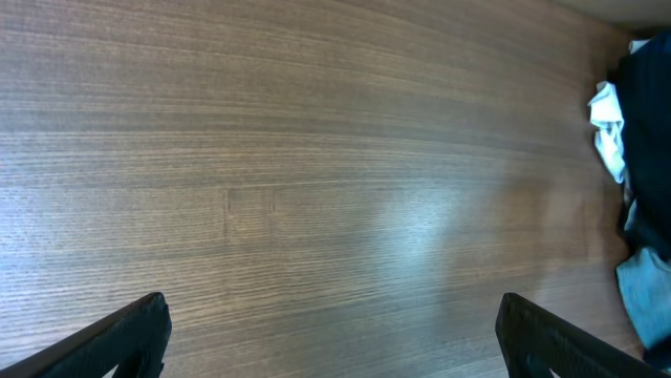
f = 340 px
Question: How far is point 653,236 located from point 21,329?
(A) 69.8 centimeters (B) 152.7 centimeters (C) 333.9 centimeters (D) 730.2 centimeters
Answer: (A) 69.8 centimeters

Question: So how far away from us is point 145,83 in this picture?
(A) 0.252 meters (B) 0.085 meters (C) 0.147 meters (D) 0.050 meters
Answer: (A) 0.252 meters

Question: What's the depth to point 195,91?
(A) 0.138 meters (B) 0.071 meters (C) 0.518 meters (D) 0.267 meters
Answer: (D) 0.267 meters

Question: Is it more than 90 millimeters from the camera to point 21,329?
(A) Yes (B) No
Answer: (A) Yes

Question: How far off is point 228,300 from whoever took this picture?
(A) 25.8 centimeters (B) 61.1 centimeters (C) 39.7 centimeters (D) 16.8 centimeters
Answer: (A) 25.8 centimeters

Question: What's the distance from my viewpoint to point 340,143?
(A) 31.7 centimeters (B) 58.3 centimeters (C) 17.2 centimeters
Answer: (A) 31.7 centimeters

